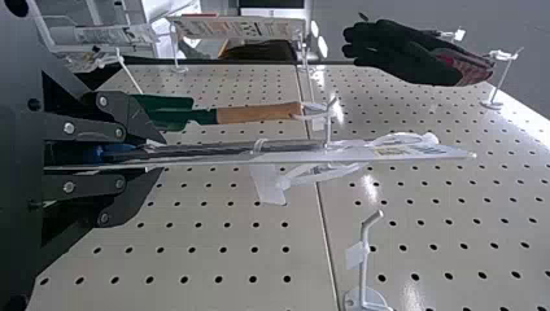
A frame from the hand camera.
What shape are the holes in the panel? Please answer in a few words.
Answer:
Small and round
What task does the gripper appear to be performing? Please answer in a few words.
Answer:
Handling a packaged item at a display hook
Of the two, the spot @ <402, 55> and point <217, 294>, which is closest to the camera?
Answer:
The nearer one is point <217, 294>.
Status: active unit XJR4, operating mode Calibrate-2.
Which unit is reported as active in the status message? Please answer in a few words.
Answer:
XJR4
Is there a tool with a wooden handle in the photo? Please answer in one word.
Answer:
Yes
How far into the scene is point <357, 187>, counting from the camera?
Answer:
I'd estimate 12.8 inches.
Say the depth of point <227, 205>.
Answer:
11.9 inches or so.
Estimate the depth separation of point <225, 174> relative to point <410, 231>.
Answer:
Roughly 2.7 inches farther from the camera.
